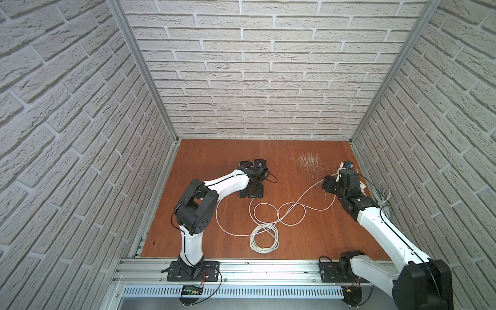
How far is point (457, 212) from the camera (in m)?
0.622
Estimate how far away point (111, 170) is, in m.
0.715
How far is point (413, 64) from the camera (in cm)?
80.7
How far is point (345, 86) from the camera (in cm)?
98.6
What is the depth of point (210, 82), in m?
0.967
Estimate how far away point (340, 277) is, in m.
0.738
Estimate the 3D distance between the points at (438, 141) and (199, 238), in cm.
90.5
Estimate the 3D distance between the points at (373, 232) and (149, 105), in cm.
110.6
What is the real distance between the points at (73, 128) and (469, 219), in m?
1.244
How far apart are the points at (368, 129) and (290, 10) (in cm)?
77.6
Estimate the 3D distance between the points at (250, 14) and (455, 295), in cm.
124.9
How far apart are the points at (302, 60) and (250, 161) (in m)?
0.585
